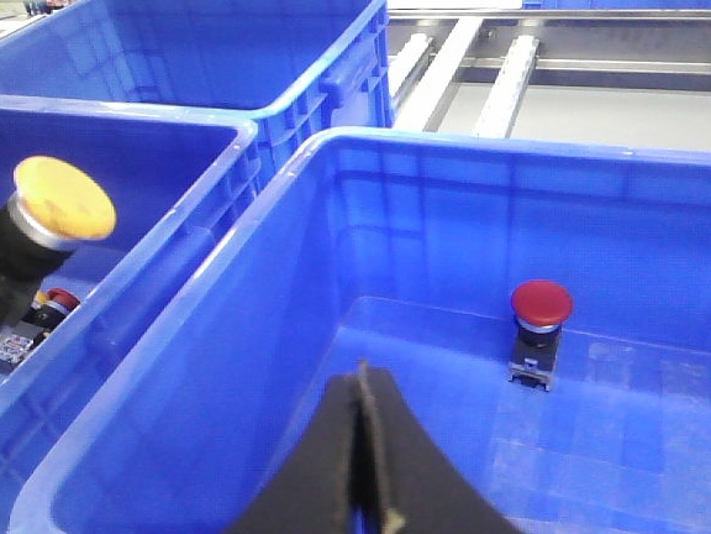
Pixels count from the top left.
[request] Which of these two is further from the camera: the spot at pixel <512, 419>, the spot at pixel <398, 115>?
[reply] the spot at pixel <398, 115>
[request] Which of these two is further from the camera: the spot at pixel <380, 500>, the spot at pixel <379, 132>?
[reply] the spot at pixel <379, 132>
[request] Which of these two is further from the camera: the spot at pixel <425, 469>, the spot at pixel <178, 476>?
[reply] the spot at pixel <178, 476>
